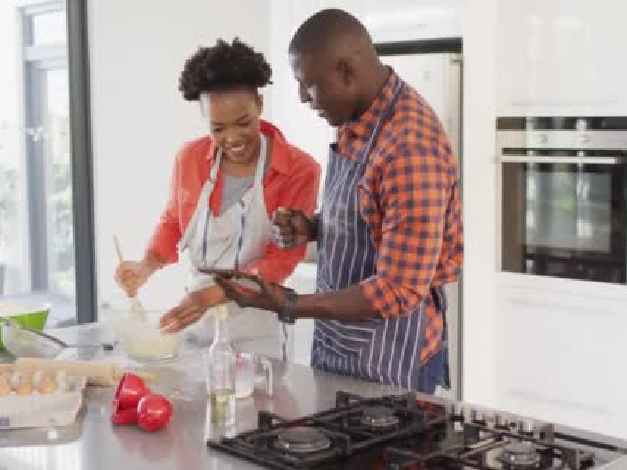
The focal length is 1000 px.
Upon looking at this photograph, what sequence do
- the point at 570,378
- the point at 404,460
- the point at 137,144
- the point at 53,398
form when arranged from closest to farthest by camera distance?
the point at 404,460 → the point at 53,398 → the point at 570,378 → the point at 137,144

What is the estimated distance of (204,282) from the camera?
8.17ft

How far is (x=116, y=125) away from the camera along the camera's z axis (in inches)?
172

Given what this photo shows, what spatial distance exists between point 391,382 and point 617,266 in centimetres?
155

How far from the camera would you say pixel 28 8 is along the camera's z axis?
4.43 metres

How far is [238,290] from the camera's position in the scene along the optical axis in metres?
1.82

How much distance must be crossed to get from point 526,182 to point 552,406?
776 mm

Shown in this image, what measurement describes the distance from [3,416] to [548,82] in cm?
228

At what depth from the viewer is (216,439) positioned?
5.19 ft

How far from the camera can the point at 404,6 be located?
11.9ft

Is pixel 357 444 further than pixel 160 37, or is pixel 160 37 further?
pixel 160 37

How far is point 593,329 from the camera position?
3.31 meters

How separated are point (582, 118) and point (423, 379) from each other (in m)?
1.59

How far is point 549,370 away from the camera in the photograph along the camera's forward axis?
343 cm

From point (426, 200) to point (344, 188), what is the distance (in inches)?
9.0

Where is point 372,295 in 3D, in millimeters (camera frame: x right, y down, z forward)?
(107, 111, 1814)

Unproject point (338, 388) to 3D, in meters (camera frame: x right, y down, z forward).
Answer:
(0.05, 0.29, 1.91)

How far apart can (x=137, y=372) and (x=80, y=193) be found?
102 inches

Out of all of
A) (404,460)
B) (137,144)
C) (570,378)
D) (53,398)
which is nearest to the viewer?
(404,460)

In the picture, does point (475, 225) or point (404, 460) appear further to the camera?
point (475, 225)

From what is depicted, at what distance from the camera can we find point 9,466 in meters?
1.52

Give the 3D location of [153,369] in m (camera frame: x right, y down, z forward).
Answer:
(-0.33, 0.28, 2.06)

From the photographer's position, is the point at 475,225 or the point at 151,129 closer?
the point at 475,225
